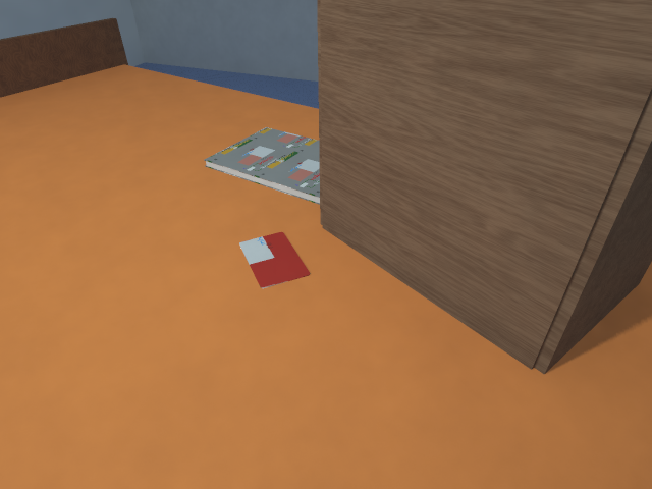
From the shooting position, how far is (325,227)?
519mm

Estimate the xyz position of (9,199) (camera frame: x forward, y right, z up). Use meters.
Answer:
(0.587, -0.442, 0.064)

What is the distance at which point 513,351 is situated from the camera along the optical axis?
36.8cm

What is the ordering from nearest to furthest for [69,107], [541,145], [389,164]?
[541,145]
[389,164]
[69,107]

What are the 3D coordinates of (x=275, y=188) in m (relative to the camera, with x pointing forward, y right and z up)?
(0.600, -0.070, 0.076)

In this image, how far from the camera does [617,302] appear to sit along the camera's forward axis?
416 mm

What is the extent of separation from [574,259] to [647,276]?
0.220m

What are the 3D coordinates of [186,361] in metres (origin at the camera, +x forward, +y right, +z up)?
(0.365, -0.118, -0.098)

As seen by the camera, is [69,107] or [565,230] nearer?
[565,230]

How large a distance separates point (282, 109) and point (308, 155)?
0.797ft

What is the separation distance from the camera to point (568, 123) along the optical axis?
26.7cm

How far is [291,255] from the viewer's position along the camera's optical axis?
1.578ft

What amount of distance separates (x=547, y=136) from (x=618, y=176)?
0.045m

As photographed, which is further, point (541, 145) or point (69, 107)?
point (69, 107)

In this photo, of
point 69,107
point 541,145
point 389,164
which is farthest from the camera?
point 69,107

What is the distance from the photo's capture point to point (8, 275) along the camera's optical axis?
45.4cm

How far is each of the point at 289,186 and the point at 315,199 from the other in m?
0.041

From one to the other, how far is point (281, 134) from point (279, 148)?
0.053 metres

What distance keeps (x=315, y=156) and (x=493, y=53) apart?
0.394 m

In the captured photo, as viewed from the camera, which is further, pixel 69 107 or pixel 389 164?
pixel 69 107

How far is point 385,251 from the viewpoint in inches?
17.63

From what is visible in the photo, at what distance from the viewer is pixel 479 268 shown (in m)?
0.362

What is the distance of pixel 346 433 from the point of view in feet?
1.033
